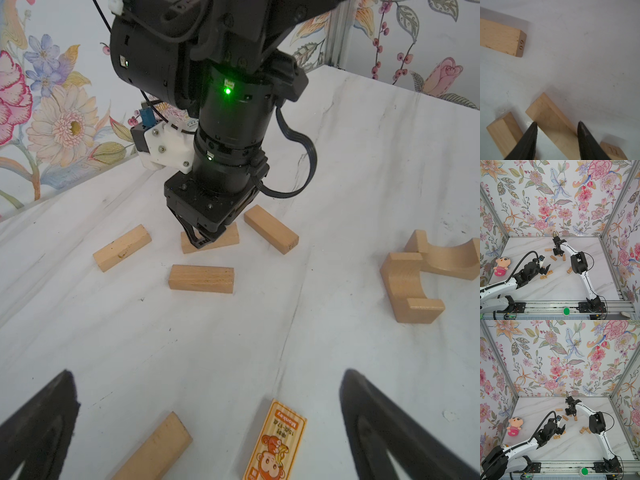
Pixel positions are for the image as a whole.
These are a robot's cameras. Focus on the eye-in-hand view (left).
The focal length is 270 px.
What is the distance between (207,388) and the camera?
0.832 ft

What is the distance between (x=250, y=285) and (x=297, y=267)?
0.061 m

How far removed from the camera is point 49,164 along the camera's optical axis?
455 millimetres

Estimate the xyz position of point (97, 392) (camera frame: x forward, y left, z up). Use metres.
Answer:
(0.252, 0.140, -0.139)

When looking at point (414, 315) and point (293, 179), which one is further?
point (293, 179)

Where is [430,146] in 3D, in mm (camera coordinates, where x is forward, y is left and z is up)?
(452, -290, 136)

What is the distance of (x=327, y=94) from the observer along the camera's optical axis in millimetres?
584

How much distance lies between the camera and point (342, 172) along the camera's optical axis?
16.90 inches

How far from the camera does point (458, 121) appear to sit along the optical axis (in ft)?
1.594

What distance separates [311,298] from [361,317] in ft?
0.162

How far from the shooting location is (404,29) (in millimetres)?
598

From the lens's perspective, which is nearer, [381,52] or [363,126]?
[363,126]

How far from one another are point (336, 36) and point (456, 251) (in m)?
0.607

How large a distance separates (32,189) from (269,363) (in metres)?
0.497

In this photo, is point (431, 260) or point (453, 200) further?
point (453, 200)

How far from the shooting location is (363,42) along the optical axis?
0.668m

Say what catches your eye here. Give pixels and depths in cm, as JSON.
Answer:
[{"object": "printed block", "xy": [275, 440], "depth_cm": 21.7}]

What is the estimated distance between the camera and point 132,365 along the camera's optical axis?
267mm
